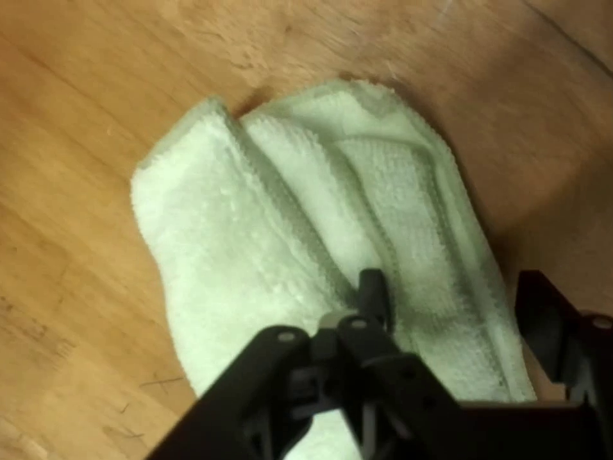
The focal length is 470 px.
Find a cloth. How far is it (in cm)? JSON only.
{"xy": [292, 196], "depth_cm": 16.2}
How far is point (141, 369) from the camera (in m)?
0.225
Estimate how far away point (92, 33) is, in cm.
18.0
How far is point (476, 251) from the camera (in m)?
0.166
